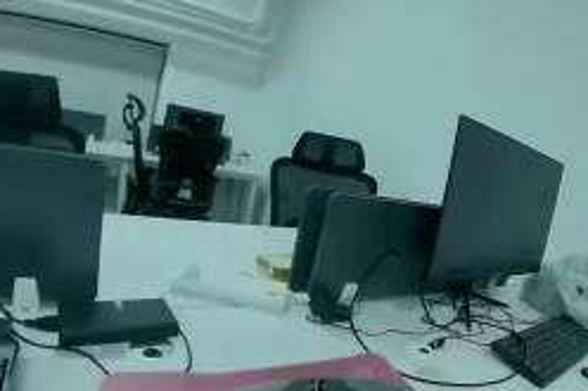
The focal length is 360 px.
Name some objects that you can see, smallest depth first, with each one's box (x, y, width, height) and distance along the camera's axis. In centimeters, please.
1. black computer monitor: [306, 192, 135, 130], 78.8 cm
2. black computer monitor: [429, 116, 135, 171], 81.8 cm
3. black office chair: [270, 133, 107, 94], 173.4 cm
4. black computer monitor: [164, 104, 61, 33], 247.9 cm
5. black office chair: [142, 128, 86, 92], 262.0 cm
6. black computer monitor: [62, 107, 45, 35], 283.2 cm

